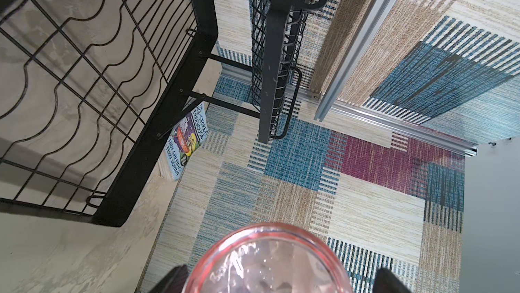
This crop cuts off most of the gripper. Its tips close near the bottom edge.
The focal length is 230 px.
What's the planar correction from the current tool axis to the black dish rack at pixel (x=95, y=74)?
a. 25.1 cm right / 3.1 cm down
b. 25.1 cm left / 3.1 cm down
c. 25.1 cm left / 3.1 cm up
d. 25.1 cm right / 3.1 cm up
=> c.
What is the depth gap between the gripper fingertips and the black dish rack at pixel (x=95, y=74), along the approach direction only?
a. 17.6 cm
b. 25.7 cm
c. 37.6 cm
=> b.
